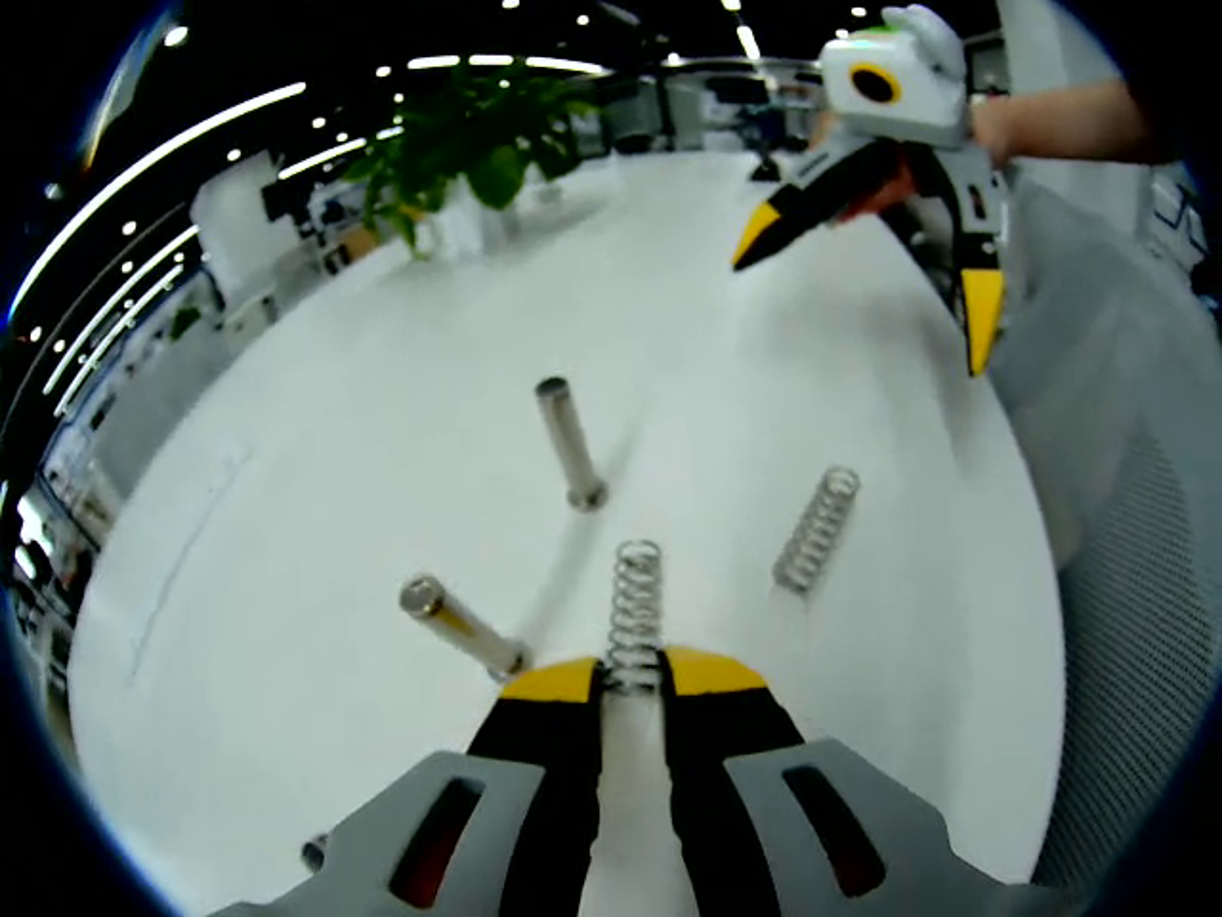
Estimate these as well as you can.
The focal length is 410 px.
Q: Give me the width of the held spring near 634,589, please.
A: Approx. 0.7 inches.
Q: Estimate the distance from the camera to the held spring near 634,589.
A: Approx. 5.4 inches.
